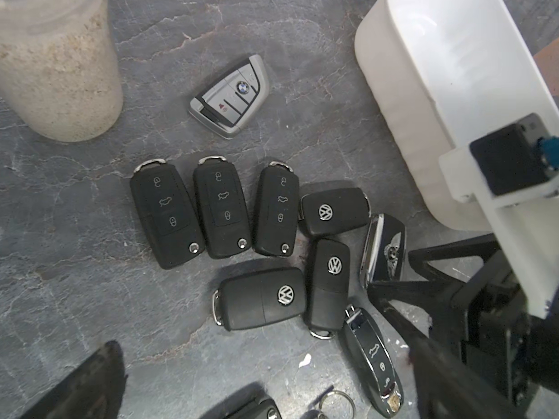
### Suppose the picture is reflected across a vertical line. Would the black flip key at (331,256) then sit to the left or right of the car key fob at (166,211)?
Left

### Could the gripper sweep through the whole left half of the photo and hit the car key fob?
Yes

